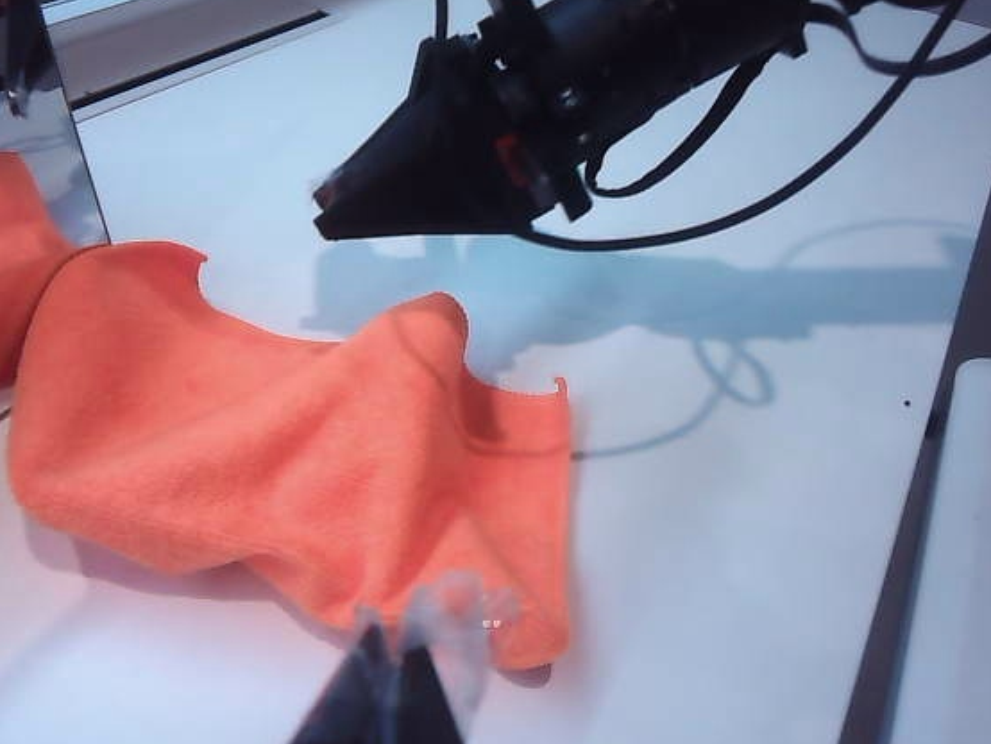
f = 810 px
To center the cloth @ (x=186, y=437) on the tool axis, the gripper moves 9.9 centimeters left and 10.3 centimeters down.
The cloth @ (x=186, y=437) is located 23.4 centimeters from the end effector's fingertips.
